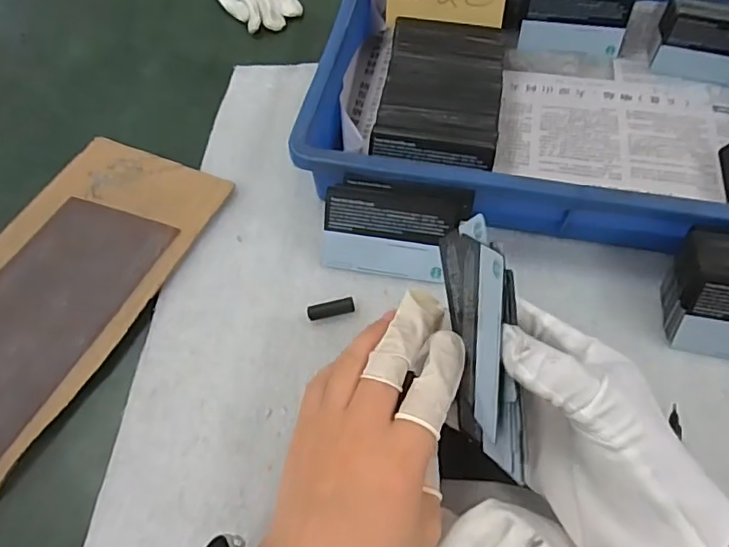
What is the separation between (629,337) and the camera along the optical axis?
0.357m

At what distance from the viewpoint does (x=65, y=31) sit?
1.729ft

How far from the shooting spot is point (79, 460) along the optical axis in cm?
31.7

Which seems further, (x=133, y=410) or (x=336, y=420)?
(x=133, y=410)

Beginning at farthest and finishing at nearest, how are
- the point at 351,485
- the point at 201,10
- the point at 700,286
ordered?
1. the point at 201,10
2. the point at 700,286
3. the point at 351,485

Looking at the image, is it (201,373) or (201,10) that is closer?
(201,373)

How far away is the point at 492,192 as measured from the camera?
1.167 feet

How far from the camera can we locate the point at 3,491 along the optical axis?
31.1 cm

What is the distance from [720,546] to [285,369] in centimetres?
23.0

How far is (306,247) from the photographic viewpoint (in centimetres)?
39.1

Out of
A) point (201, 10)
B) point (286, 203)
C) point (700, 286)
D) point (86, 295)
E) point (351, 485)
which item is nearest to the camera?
point (351, 485)

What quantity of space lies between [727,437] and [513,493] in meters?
0.127

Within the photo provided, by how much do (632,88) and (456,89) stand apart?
169mm

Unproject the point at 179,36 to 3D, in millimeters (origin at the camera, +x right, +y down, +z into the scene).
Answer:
(-181, -232, 525)

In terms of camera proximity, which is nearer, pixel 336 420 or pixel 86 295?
pixel 336 420

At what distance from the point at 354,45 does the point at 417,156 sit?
0.140m

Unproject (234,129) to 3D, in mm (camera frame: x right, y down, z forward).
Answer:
(-109, -120, 454)

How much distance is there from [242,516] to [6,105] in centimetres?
41.1

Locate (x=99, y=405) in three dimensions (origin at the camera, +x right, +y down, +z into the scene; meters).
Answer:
(-0.161, 0.080, 0.334)

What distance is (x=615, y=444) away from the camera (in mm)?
237

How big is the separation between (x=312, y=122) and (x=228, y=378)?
0.589 ft

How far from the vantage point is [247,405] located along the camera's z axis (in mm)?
336

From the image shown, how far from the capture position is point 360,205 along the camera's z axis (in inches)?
14.43
